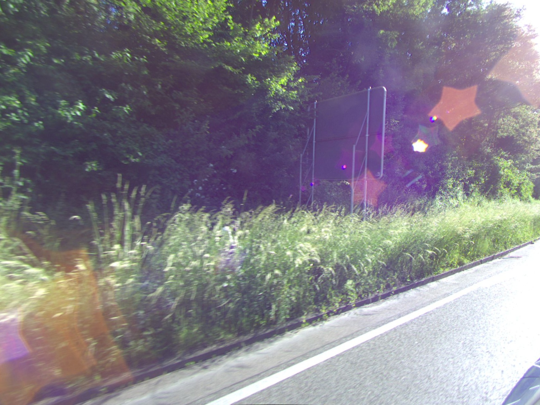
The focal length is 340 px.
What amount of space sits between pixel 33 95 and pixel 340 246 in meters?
5.78

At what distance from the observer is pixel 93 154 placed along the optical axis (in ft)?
22.3

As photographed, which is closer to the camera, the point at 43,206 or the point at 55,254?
the point at 55,254

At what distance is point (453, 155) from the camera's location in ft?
64.9

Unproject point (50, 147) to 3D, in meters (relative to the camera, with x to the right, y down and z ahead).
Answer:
(-3.57, -0.86, 5.49)

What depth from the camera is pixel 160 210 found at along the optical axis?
21.3ft

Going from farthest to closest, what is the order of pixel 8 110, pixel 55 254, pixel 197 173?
1. pixel 197 173
2. pixel 8 110
3. pixel 55 254

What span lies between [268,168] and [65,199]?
177 inches

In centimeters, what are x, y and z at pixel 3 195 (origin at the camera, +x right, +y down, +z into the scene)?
(-407, -10, 518)

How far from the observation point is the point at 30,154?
537 centimetres

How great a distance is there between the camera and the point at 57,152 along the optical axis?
18.3ft

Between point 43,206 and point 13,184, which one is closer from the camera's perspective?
point 13,184

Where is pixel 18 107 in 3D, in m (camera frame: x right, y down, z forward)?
(-4.20, -1.53, 5.62)

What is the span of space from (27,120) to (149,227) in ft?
9.16

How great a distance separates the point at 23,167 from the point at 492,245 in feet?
37.4

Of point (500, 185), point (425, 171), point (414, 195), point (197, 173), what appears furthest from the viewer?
point (500, 185)

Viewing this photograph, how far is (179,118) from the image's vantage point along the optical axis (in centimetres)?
735

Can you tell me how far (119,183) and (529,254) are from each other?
11120mm

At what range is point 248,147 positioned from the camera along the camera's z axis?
7.88 metres

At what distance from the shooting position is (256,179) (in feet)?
28.4

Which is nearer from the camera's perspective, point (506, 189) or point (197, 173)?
point (197, 173)

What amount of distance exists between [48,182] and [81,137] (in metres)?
0.92

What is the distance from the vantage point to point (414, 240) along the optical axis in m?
6.66
